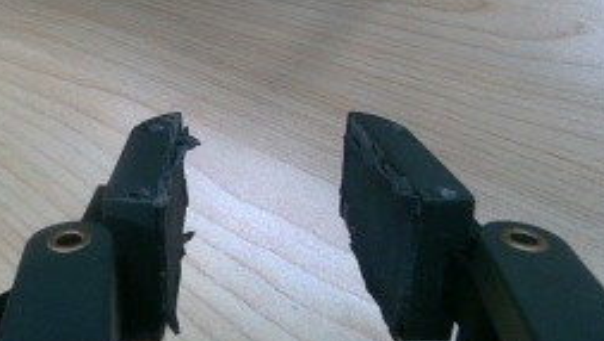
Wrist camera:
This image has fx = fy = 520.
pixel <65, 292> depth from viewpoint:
6 cm.
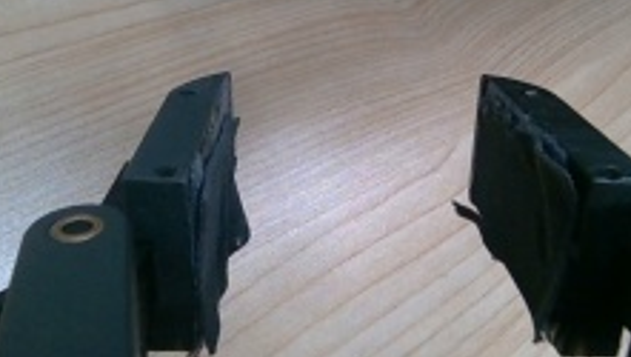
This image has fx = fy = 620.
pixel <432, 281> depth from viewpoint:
18 cm.
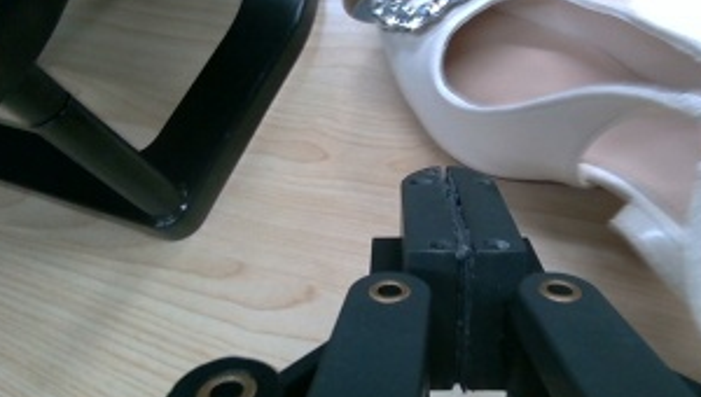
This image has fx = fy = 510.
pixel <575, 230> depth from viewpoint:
18 cm.
